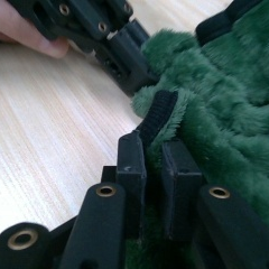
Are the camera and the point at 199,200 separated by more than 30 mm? Yes.
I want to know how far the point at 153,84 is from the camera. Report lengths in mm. 147 mm.
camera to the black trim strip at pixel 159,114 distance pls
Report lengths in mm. 93 mm.
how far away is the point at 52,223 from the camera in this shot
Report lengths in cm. 12.3 cm.
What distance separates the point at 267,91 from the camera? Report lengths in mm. 96 mm.
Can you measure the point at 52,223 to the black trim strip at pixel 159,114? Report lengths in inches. 3.1 in.
